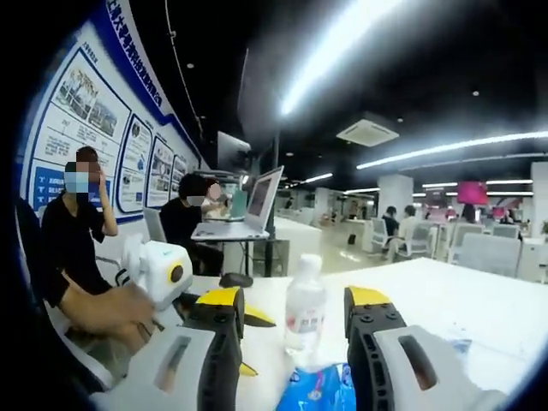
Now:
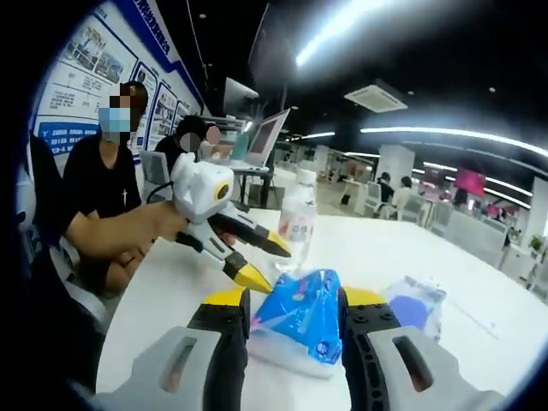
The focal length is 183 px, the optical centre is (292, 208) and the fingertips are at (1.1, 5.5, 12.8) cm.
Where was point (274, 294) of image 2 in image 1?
[288, 394]
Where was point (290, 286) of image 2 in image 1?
[306, 382]
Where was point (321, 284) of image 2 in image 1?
[339, 382]
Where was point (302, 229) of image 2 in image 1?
[312, 321]
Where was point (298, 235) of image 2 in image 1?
[308, 327]
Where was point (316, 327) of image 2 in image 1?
out of view
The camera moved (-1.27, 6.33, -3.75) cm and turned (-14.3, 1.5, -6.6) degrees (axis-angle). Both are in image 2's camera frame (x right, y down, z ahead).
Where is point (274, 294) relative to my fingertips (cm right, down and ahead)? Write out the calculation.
Match in image 1: (288, 394)
Lens distortion: too large to triangulate
Depth by eye ≈ 20.8 cm
Right of the camera ≈ -2.3 cm
Down from the camera ≈ 10.7 cm
Offset = (right, down, depth) - fingertips = (-2.3, 10.7, 20.8) - (1.1, 5.5, 12.8) = (-3.4, 5.2, 8.0) cm
If I closed now, would that point be between the fingertips? no
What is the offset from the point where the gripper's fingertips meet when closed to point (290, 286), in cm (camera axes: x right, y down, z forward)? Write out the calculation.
Match in image 1: (306, 382)
Lens distortion: too large to triangulate
Depth by eye ≈ 22.8 cm
Right of the camera ≈ -0.3 cm
Down from the camera ≈ 10.4 cm
Offset = (right, down, depth) - fingertips = (-0.3, 10.4, 22.8) - (1.1, 5.5, 12.8) = (-1.4, 4.9, 10.0) cm
If I closed now, would that point be between the fingertips? no
